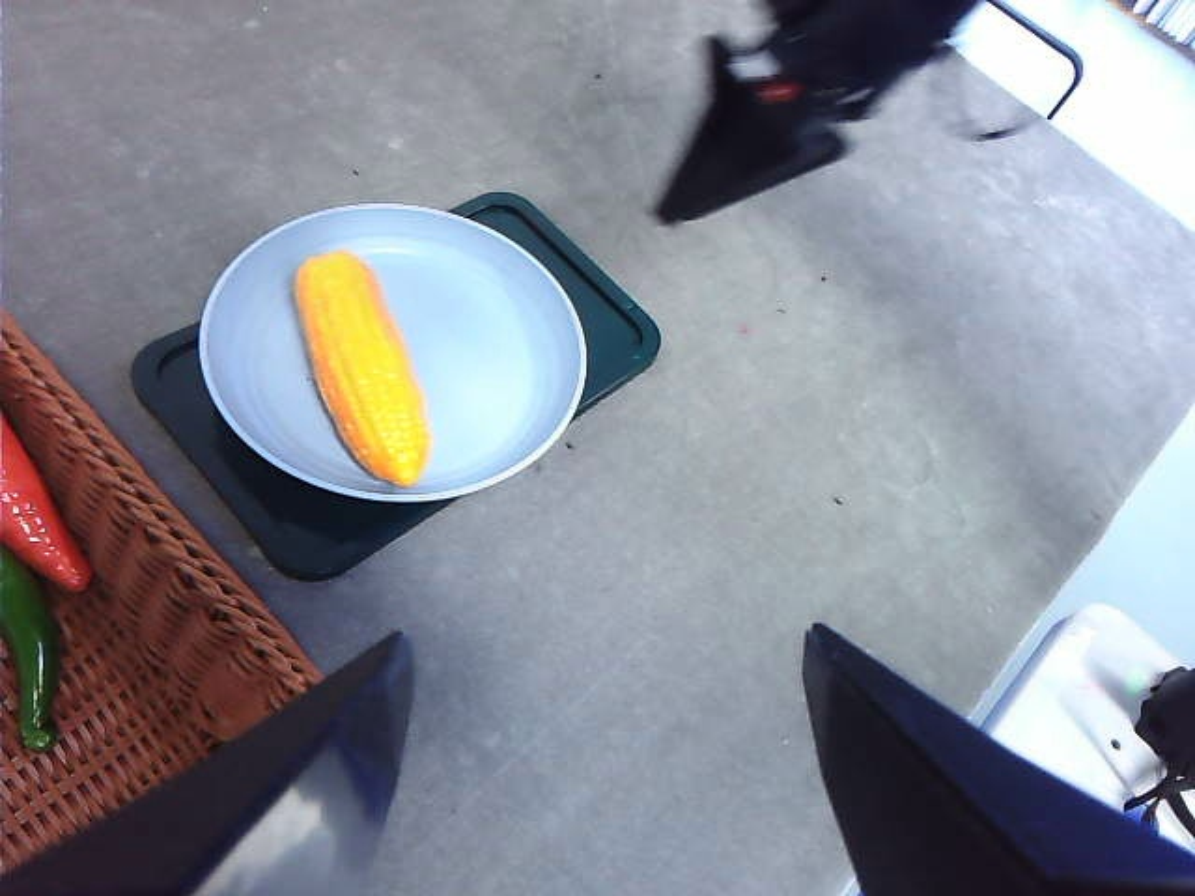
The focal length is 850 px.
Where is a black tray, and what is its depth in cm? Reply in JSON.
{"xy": [312, 532], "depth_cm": 42.2}
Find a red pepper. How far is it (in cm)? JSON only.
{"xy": [34, 532], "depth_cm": 35.9}
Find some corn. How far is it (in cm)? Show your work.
Location: (359, 355)
Opposite edges: (317, 385), (408, 355)
Span in pixels = √((408 - 317)² + (385 - 355)²) = 96 px
Actual span ≈ 4.9 cm
Distance from the camera = focal length · actual span / span in pixels = 850 · 4.9 / 96 = 43.4 cm
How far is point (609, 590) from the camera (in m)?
0.451
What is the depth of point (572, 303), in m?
0.551
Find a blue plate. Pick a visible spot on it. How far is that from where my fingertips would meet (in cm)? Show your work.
Where the fingertips would meet: pixel (618, 652), depth ≈ 12.3 cm
Blue plate: pixel (492, 327), depth ≈ 51.9 cm
Forward = object depth - fingertip depth = 51.9 - 12.3 = 39.6 cm
Right of the fingertips ≈ -7.4 cm
Down from the fingertips ≈ -10.4 cm
Total distance = √(forward² + right² + down²) = √(39.6² + (-7.4)² + (-10.4)²) = 41.6 cm
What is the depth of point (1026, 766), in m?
0.082
